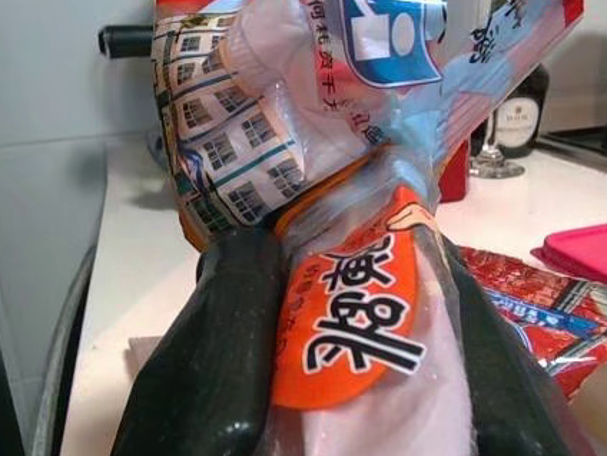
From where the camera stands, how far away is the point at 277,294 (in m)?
0.076

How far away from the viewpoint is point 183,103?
0.309ft

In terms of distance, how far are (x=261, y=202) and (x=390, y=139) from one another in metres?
0.023

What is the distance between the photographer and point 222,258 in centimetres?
8.4

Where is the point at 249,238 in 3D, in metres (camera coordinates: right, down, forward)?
(-0.008, 0.002, 0.090)

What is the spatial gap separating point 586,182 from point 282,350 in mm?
565

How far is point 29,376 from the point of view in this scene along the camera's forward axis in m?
0.685

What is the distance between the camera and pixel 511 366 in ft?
0.212

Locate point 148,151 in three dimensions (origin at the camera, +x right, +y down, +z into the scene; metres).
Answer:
(-0.175, -0.086, 0.644)

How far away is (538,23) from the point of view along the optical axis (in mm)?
96

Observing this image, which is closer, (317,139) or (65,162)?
(317,139)

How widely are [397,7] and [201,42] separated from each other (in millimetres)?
31

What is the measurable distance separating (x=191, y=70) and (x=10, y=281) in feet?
2.065

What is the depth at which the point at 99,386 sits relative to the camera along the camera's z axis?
265 millimetres

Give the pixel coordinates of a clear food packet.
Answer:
(370, 320)

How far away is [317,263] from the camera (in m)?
0.076

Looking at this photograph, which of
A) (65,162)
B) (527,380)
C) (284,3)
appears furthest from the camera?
(65,162)

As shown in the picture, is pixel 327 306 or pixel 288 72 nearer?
pixel 327 306
